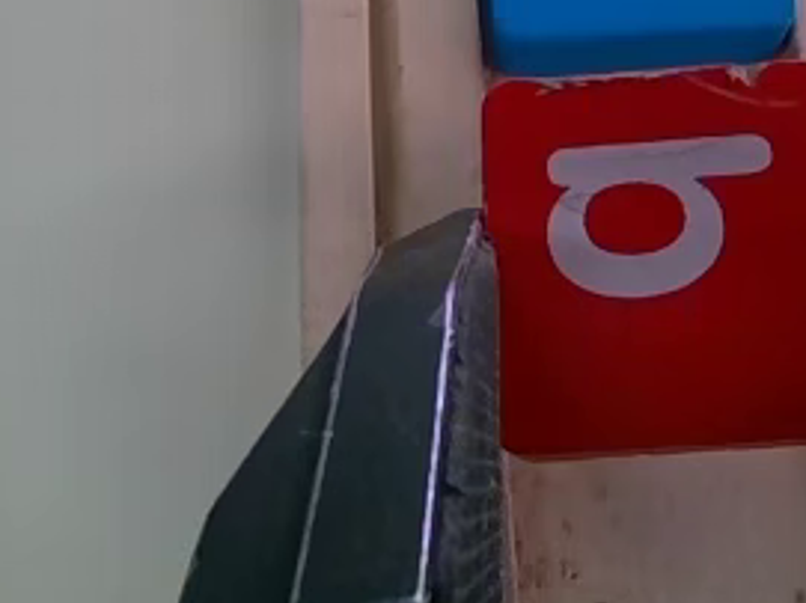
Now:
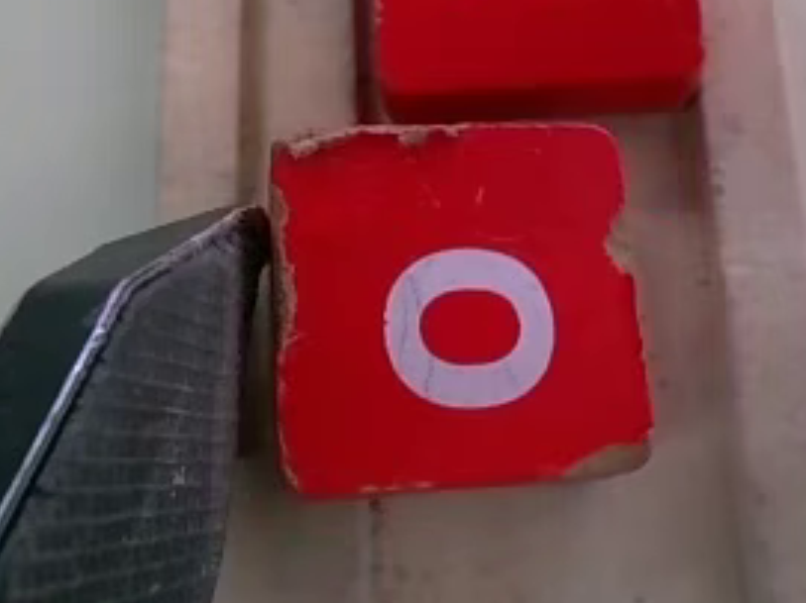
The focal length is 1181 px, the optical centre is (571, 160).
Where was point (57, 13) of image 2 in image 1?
[192, 285]
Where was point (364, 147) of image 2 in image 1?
moved
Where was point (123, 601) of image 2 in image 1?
on the gripper
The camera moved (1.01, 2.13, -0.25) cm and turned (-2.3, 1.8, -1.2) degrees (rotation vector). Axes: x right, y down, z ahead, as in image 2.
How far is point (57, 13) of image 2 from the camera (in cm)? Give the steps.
Same point in image 1: (192, 285)
Lens distortion: small
With the camera's turn undone = (192, 285) rotated by (2.3, -1.8, 1.2) degrees = (150, 230)
Disparity in y = 230 - 13 = 217 px
Pixels from centre = 230 - 160 = 70 px
Depth = (focal length · move down - pixels from centre · move ahead) / disparity = (1181 · 2.13 - 70 · (-0.25)) / 217 = (2515.53 - (-17.5)) / 217 = 2533.03 / 217 = 11.7 cm
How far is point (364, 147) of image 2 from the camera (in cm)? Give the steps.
Same point in image 1: it moved, so can't triangulate
Depth ≈ 10.3 cm
